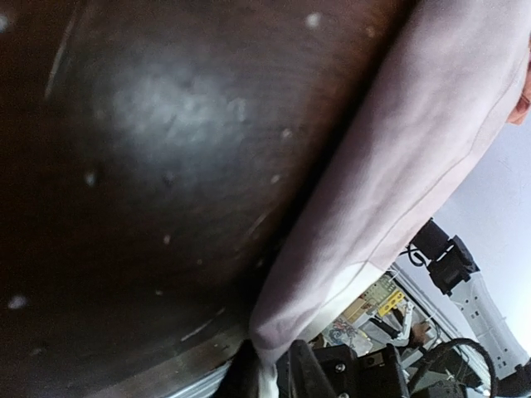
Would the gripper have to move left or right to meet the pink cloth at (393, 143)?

right

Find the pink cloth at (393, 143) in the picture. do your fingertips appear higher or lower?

lower

